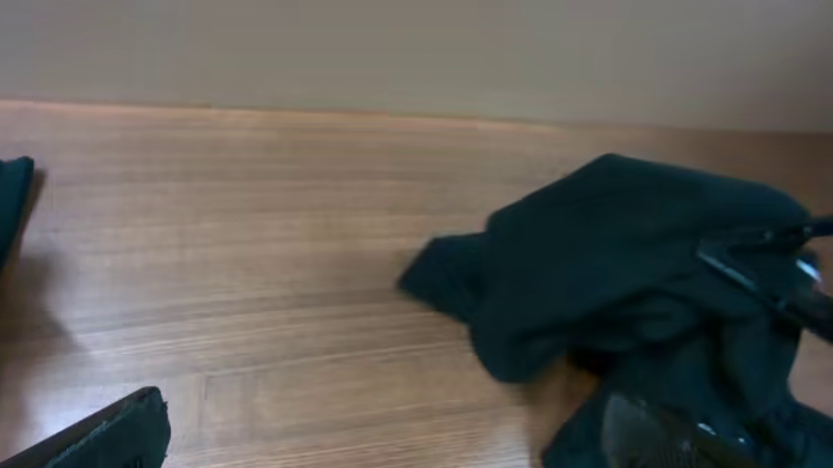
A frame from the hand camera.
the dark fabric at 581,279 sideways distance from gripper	12.1 centimeters right
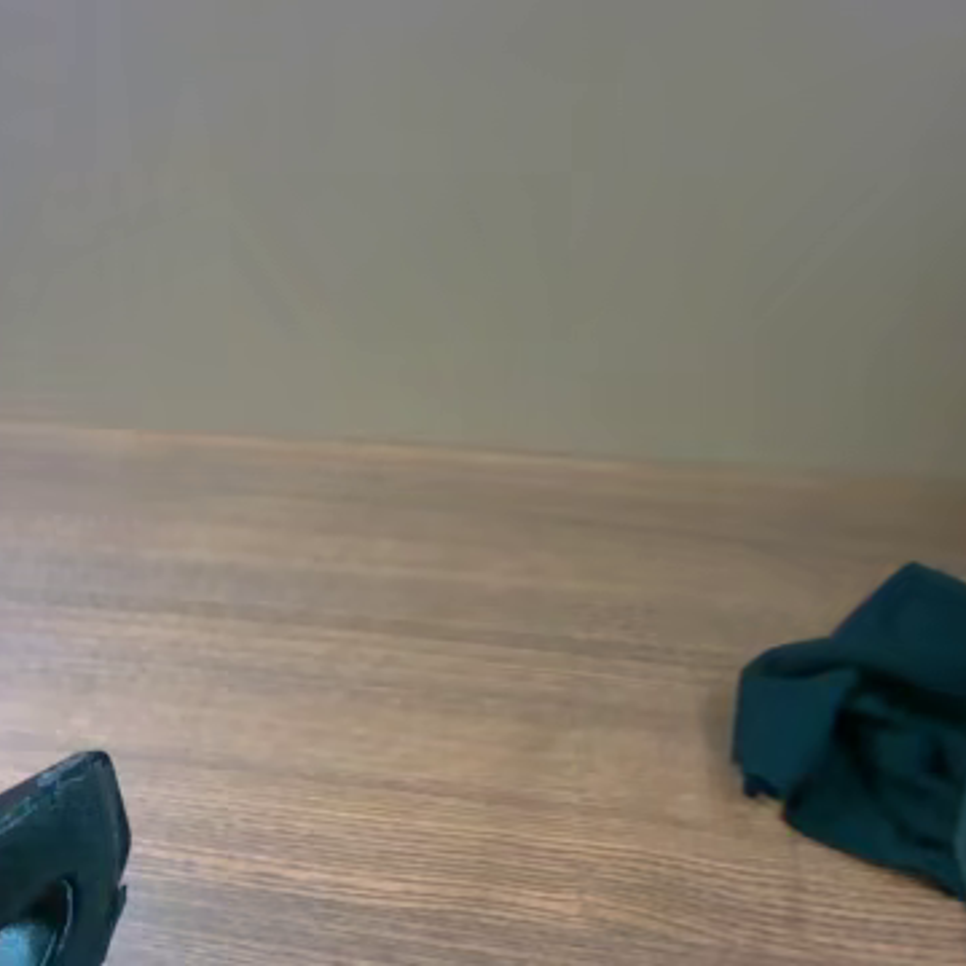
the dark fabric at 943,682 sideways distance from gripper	14.4 centimeters right
